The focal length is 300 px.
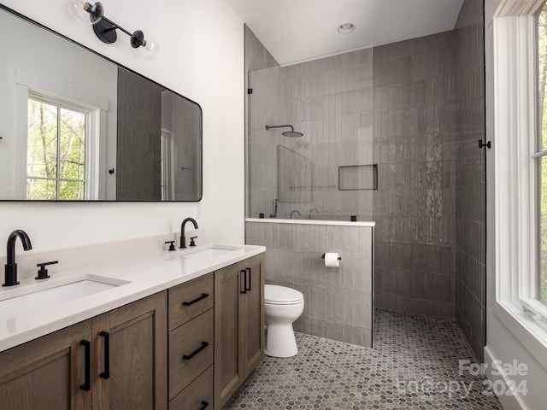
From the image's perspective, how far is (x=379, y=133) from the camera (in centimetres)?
316

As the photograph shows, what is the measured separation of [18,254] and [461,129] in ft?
10.5

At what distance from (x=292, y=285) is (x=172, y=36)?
2.07m

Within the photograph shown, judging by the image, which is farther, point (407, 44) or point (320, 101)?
point (407, 44)

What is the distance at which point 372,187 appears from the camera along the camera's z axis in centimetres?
252

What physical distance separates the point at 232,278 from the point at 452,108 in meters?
2.69

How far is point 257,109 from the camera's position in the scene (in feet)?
9.28

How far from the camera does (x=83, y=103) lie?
4.51 feet

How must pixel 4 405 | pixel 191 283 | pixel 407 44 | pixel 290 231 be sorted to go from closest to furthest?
pixel 4 405, pixel 191 283, pixel 290 231, pixel 407 44

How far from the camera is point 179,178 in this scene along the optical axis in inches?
77.0

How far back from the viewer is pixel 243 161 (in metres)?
2.72

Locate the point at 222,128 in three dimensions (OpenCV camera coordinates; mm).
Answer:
(-413, -621, 2428)

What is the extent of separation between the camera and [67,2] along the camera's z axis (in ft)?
4.31

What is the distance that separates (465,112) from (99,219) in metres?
2.83

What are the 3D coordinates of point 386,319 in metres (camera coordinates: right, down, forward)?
(1.10, 1.12, 2.90)

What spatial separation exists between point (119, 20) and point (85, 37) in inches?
10.1

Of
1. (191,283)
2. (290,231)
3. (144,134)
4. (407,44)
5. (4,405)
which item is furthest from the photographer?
(407,44)

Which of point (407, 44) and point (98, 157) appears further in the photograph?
point (407, 44)

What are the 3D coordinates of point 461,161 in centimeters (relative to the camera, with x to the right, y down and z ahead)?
(167, -39, 267)

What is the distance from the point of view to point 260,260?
1904 mm

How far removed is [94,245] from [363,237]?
1800 millimetres

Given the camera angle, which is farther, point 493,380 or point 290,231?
point 290,231

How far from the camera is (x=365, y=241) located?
7.62 feet
